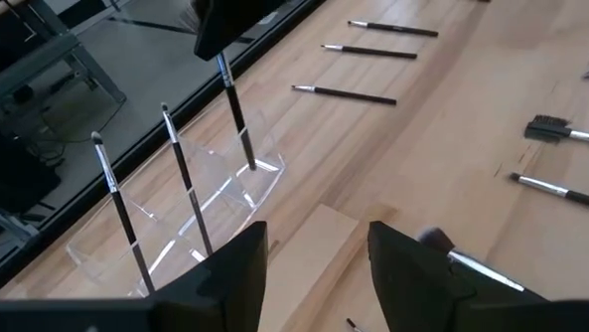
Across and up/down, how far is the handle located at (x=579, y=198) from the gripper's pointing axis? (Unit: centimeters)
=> Right 20.0cm; down 3.5cm
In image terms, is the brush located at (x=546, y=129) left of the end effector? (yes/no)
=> No
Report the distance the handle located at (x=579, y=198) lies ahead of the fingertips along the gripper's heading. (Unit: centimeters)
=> 11.8cm
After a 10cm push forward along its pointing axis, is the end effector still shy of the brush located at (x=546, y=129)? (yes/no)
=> Yes
